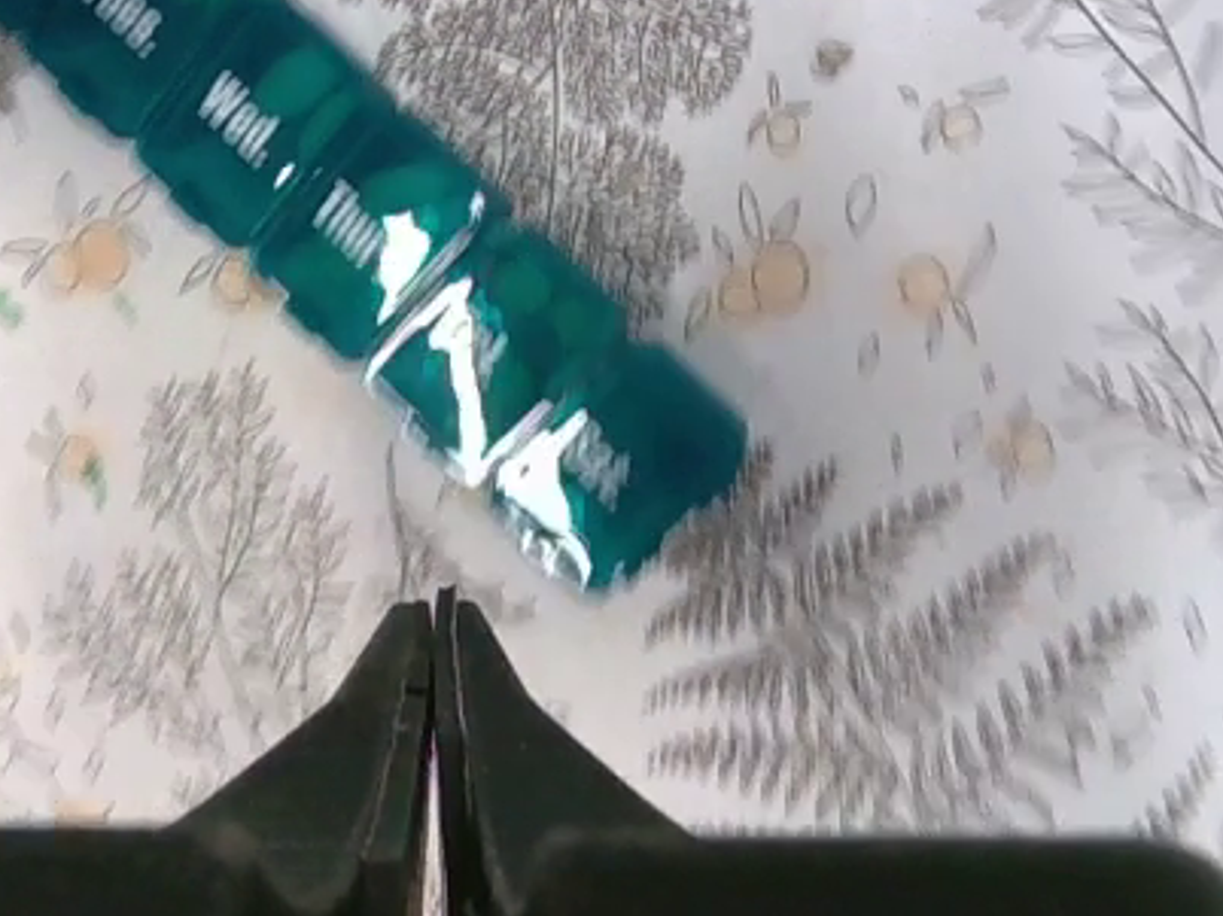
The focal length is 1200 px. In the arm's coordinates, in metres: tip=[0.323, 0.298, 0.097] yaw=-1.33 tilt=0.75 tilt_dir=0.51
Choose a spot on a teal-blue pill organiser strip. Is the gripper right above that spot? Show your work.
Teal-blue pill organiser strip: at (509, 360)
Going straight down, the gripper lands at: (519, 534)
Gap right in the picture ≈ -0.002 m
Gap up in the picture ≈ 0.029 m
Picture right, in the arm's axes = (cos(yaw), sin(yaw)) = (cos(-1.33), sin(-1.33)) = (0.238, -0.971)
Picture up, in the arm's axes = (-sin(yaw), cos(yaw)) = (0.971, 0.238)
Move = gap right × picture right + gap up × picture up = -0.002 × (0.238, -0.971) + 0.029 × (0.971, 0.238) = (0.028, 0.009) m
Goal = tip + move = (0.323, 0.298) + (0.028, 0.009) = (0.351, 0.307) m
Distance to move = √(0.028² + 0.009²) = 0.029 m
Lined up (within 0.02 m)? 0.029 ≥ 0.02, so no
